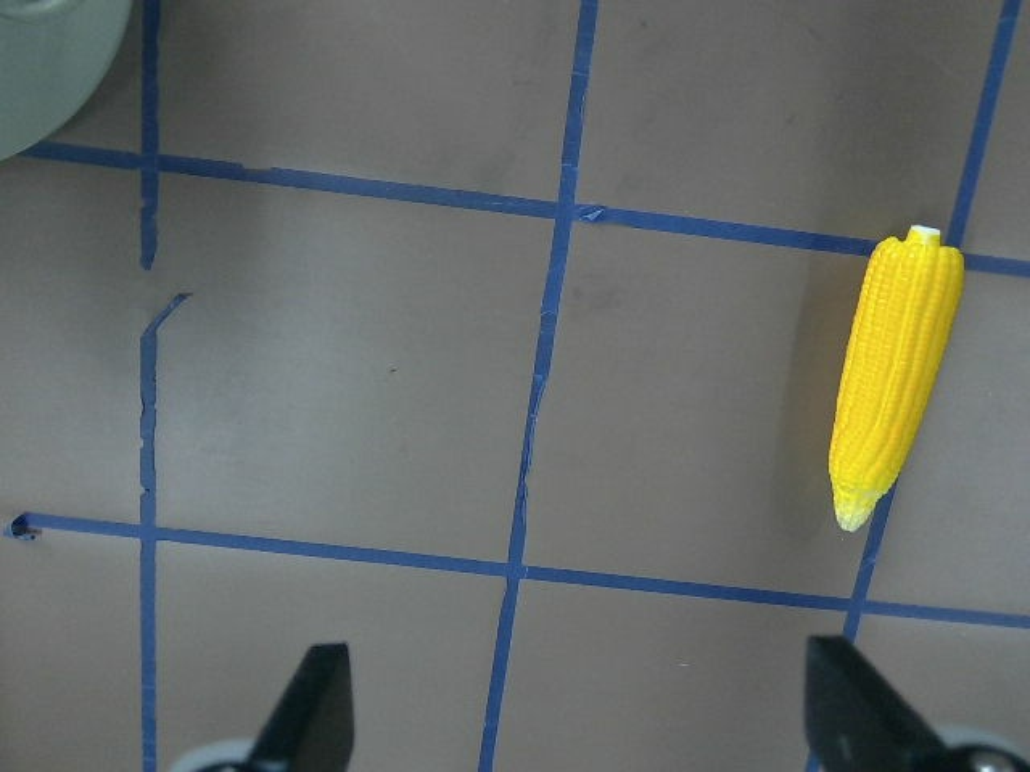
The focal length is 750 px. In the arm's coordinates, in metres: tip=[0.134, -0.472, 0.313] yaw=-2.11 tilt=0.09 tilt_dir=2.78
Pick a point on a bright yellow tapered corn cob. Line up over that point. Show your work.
Bright yellow tapered corn cob: at (897, 388)
Where the gripper would land: (532, 385)
Error right in the picture ≈ 0.208 m
Error up in the picture ≈ 0.001 m
Picture right, in the arm's axes = (cos(yaw), sin(yaw)) = (cos(-2.11), sin(-2.11)) = (-0.513, -0.858)
Picture up, in the arm's axes = (-sin(yaw), cos(yaw)) = (0.858, -0.513)
Move = error right × picture right + error up × picture up = 0.208 × (-0.513, -0.858) + 0.001 × (0.858, -0.513) = (-0.106, -0.179) m
New position = tip + move = (0.134, -0.472) + (-0.106, -0.179) = (0.028, -0.651) m
Length of the move = √((-0.106)² + (-0.179)²) = 0.208 m
Already lined up (within 0.02 m)? 0.208 ≥ 0.02, so no
